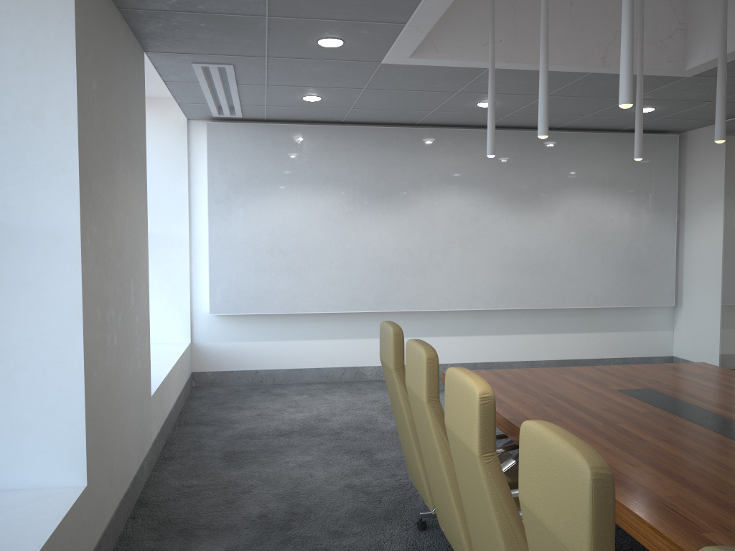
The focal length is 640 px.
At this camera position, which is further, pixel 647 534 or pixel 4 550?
pixel 4 550

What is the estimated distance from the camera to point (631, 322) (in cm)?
940

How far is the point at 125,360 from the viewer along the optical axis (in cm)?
444

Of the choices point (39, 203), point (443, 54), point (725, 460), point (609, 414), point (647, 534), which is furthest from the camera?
point (443, 54)

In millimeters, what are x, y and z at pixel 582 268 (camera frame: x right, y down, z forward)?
(3042, -96, 9008)

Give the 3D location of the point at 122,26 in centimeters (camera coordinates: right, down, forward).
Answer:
(-172, -174, 446)

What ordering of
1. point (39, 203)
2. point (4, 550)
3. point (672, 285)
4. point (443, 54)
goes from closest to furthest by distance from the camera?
point (4, 550), point (39, 203), point (443, 54), point (672, 285)

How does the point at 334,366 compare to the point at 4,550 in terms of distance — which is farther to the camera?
the point at 334,366

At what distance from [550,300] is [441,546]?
5535mm

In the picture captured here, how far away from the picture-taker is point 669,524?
233 cm

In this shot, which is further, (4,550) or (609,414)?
(609,414)

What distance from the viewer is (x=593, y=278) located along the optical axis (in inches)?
356

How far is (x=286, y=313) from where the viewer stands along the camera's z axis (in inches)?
330

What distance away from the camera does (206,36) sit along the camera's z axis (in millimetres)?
4885

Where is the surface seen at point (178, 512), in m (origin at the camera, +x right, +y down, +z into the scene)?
(-1.35, 1.69, 4.53)

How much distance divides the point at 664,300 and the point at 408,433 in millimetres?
6699

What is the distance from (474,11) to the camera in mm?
5508

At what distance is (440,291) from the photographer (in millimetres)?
8690

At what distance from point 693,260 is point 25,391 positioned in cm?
865

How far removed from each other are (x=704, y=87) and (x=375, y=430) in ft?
16.0

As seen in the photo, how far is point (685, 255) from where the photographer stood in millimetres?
9252

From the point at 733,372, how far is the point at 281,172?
219 inches

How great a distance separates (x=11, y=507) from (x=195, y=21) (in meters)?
3.33
